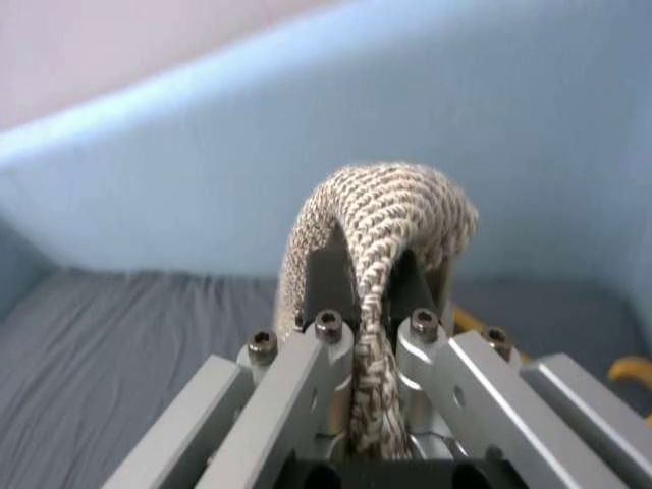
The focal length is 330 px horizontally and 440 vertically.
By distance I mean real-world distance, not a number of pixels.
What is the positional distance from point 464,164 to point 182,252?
74.2 cm

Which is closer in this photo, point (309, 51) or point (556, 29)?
point (556, 29)

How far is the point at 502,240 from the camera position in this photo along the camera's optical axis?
1.795 ft

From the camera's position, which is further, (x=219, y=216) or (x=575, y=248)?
(x=219, y=216)

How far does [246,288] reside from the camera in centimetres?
84.2

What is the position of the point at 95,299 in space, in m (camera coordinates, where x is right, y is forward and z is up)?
(-0.700, 1.010, -0.121)

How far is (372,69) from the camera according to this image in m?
0.485

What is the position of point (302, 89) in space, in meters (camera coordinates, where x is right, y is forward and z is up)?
(-0.034, 0.541, 0.193)

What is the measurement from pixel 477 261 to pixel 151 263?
90.6cm

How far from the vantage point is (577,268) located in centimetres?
52.4

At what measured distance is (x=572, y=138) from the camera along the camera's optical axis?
42.8 cm

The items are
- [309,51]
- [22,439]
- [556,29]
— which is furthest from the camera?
[22,439]

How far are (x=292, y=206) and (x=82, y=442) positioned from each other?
57.2 cm

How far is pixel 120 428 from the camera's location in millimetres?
677

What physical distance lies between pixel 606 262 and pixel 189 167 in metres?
0.774

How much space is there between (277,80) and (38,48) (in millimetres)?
727

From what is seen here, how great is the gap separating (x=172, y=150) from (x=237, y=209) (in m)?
0.167

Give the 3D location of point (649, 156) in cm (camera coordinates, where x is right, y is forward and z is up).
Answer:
(40.5, 40.6, 8.4)

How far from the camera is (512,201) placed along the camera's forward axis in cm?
50.4

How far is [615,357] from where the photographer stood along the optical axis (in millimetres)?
453

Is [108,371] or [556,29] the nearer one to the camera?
[556,29]

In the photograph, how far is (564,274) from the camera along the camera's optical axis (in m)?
0.538

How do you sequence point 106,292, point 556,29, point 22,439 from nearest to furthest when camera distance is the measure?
point 556,29 → point 22,439 → point 106,292
